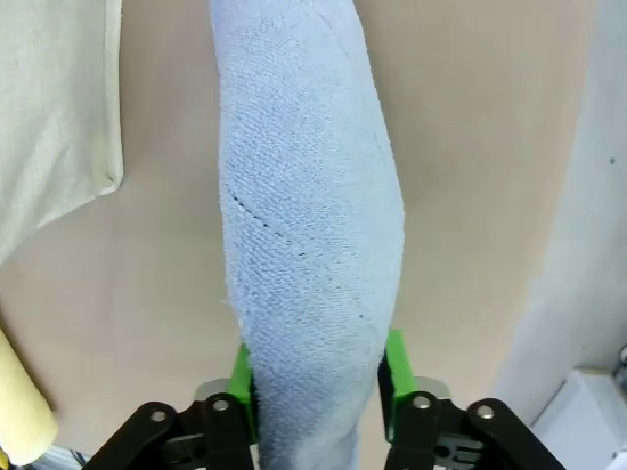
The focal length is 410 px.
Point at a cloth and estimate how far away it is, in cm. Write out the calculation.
Location: (311, 199)
Opposite edges: (224, 229), (402, 214)
Apparent size = √((402 - 224)² + (229 - 214)²) = 179 px
Actual size ≈ 5.7 cm
Distance from the camera = focal length · actual size / apparent size = 410 · 5.7 / 179 = 13.1 cm
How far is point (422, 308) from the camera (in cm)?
29.5
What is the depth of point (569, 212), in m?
1.21
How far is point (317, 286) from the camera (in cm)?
11.7
